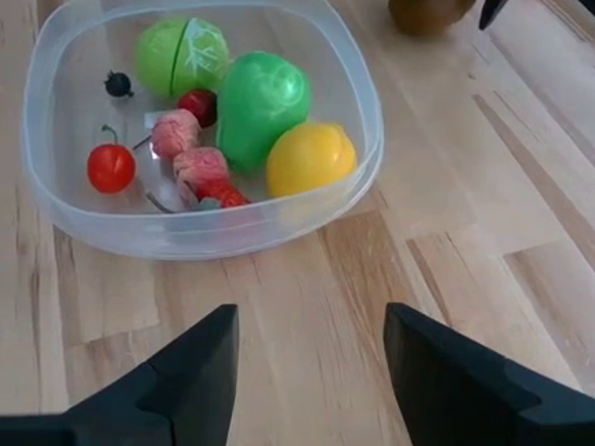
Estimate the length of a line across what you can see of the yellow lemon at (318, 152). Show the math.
Physical size ≈ 4.3 cm
Edge pixels: (266, 168), (351, 143)
Size in the image = √((351 - 266)² + (168 - 143)²) = 89 px
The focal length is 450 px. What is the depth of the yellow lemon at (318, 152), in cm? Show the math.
Depth = focal length × physical size / size in the image = 450 × 4.3 / 89 = 21.7 cm
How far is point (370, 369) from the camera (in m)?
0.204
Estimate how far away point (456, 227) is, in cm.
24.5
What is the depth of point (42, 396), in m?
0.191
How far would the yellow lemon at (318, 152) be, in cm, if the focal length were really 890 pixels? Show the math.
Depth = focal length × physical size / size in the image = 890 × 4.3 / 89 = 43.0 cm
